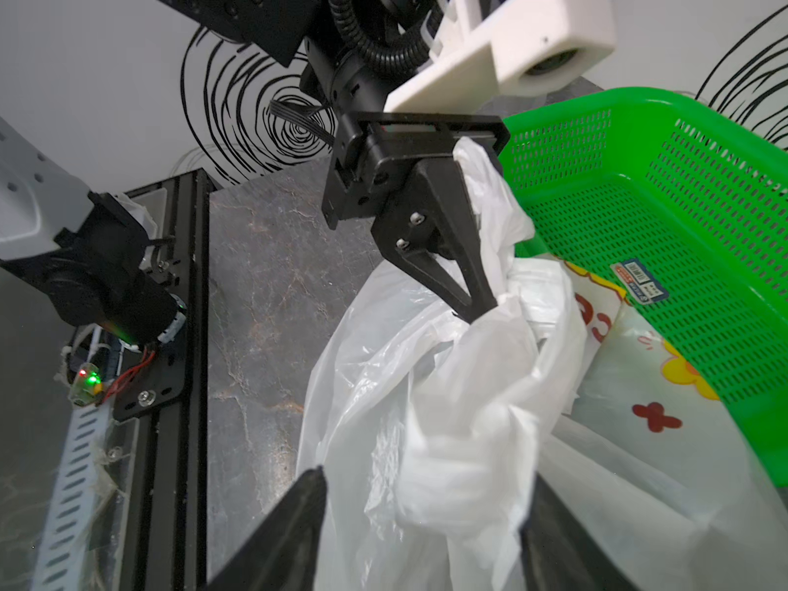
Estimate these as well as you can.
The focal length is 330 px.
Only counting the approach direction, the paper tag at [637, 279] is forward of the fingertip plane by 26.4 centimetres.
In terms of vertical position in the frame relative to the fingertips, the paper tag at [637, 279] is further up.
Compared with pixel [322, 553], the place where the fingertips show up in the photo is higher.
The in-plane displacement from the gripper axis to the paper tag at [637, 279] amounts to 23.2 centimetres right and 5.8 centimetres down.
